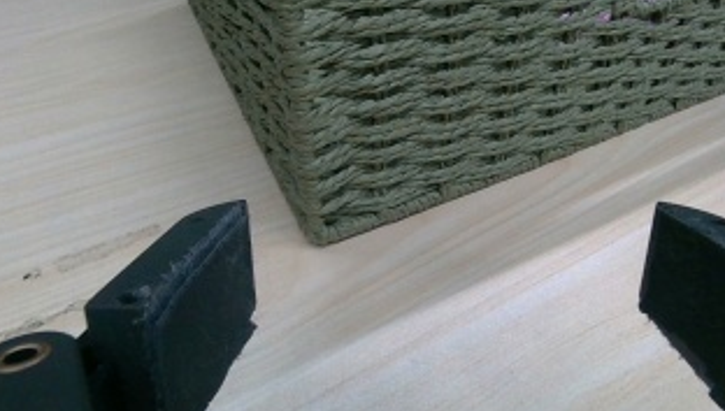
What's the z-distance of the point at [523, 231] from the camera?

approximately 21.7cm

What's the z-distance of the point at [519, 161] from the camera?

approximately 23.4cm

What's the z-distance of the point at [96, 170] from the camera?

approximately 25.4cm

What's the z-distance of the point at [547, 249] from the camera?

approximately 21.0cm

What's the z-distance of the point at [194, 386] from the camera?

approximately 8.0cm

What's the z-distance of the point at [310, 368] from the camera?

approximately 18.0cm

